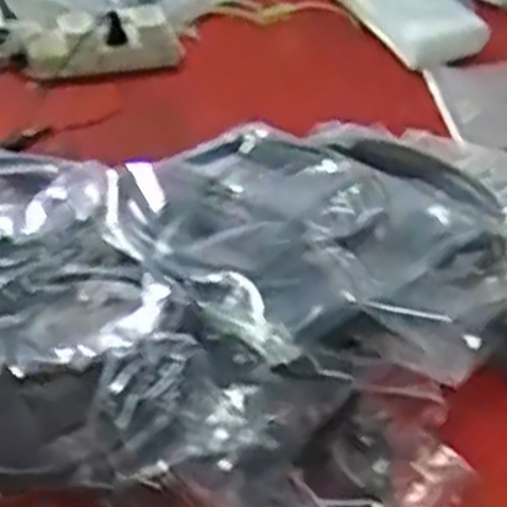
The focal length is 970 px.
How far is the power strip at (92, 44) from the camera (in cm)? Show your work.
Endpoints: (23, 50), (178, 35)
True span ~ 17.9 cm
Apparent span = sqrt((178 - 23)**2 + (50 - 35)**2) = 156 px
Distance = focal length * true span / apparent span = 970 * 17.9 / 156 = 111.3 cm
